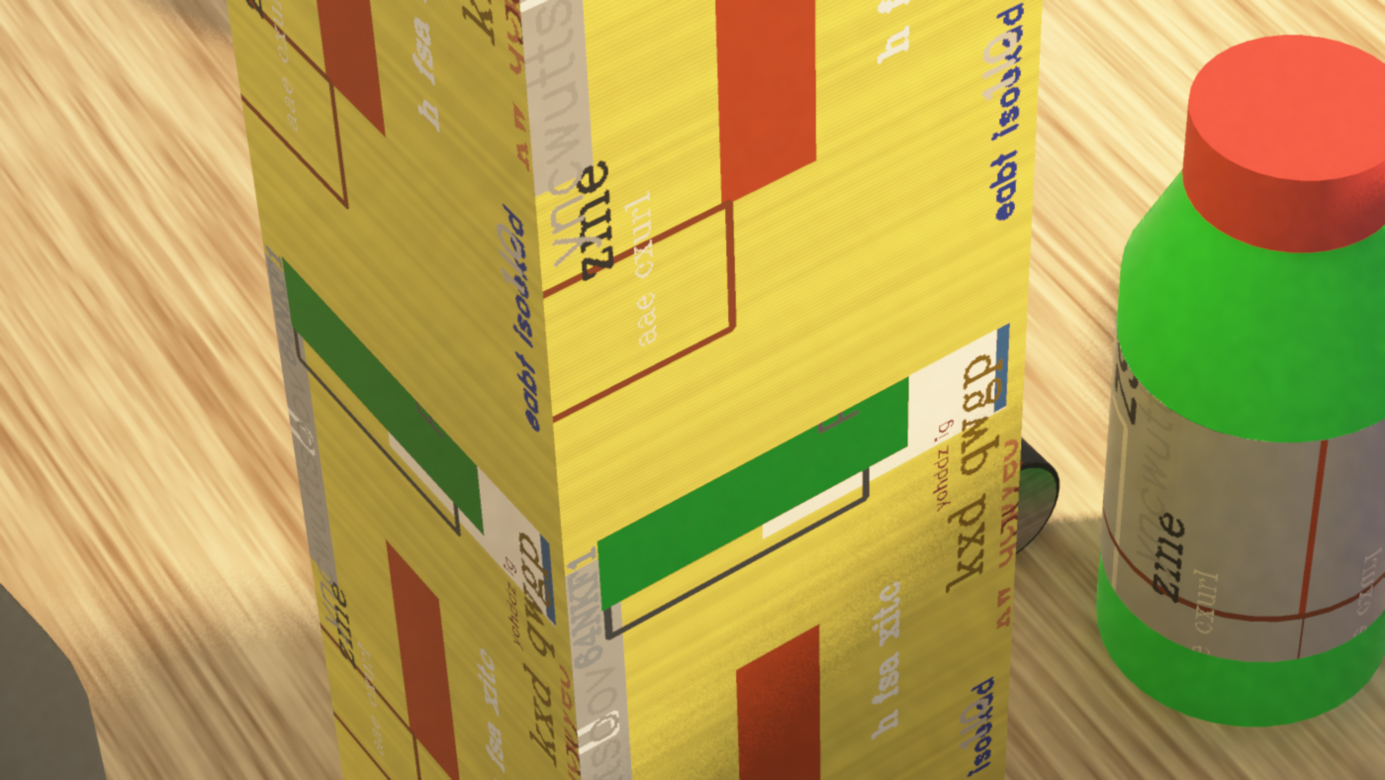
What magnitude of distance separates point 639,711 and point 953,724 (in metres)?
0.061

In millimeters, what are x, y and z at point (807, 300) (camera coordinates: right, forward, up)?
(13, 416, 10)

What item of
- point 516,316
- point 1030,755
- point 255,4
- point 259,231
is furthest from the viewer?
point 259,231

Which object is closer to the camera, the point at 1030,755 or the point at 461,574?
the point at 461,574

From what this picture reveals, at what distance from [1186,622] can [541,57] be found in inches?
8.22

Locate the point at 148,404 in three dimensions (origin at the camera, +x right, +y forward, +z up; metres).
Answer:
(-0.089, 0.612, -0.002)

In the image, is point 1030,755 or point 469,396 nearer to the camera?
point 469,396

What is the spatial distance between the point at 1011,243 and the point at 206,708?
185 millimetres

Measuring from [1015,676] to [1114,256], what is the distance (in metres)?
0.095

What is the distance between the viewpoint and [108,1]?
2.253 ft

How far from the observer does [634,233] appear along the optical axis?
392 mm

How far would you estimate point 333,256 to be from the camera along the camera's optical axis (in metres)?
0.439

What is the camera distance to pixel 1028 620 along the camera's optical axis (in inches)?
22.57

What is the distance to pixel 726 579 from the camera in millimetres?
439

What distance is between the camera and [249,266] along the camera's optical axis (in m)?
0.635

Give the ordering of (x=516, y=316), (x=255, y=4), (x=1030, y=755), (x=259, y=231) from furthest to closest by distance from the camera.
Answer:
(x=259, y=231) → (x=1030, y=755) → (x=255, y=4) → (x=516, y=316)

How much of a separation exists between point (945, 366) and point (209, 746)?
16.8 cm

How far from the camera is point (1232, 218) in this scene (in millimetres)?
499

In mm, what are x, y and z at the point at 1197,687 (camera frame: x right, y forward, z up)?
(75, 554, -44)

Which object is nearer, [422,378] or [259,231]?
[422,378]

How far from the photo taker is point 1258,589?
0.535 meters

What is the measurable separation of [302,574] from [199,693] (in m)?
0.028

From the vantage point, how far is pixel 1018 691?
563 millimetres
